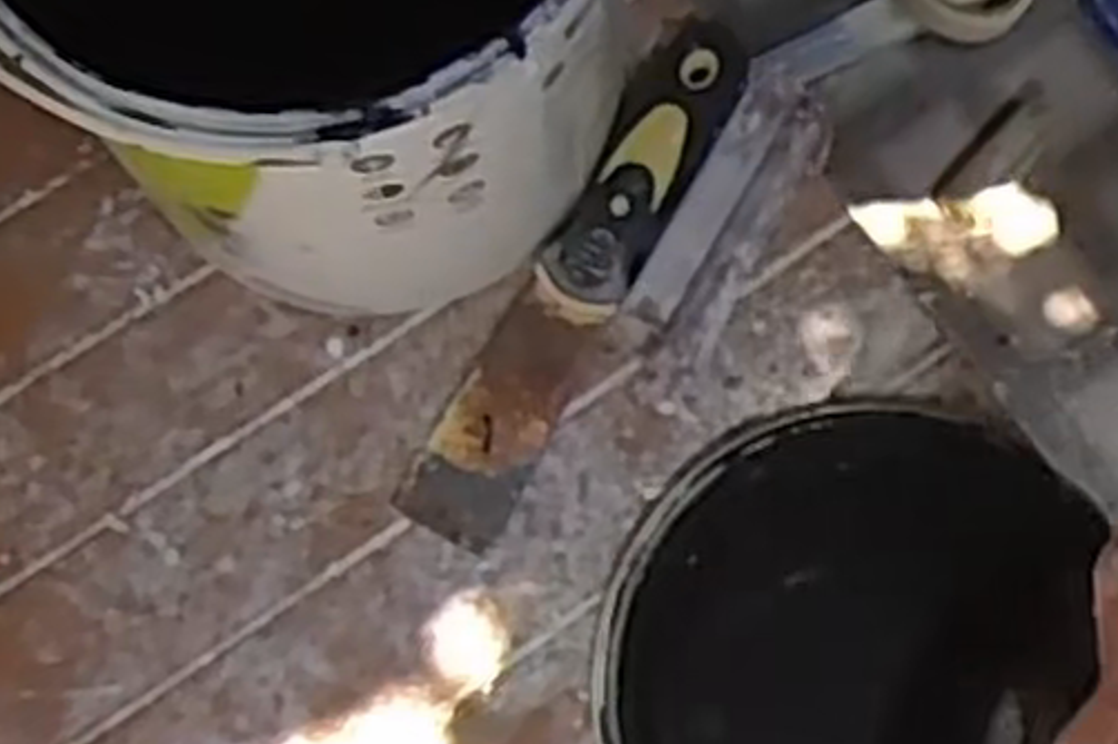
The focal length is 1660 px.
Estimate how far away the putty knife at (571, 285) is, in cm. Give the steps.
Edges: (722, 23), (437, 533)
Actual span across the line of sight ≈ 19.5 cm
Span in pixels = √((722 - 437)² + (533 - 23)²) = 584 px
Depth = focal length · actual span / span in pixels = 1660 · 19.5 / 584 = 55.4 cm
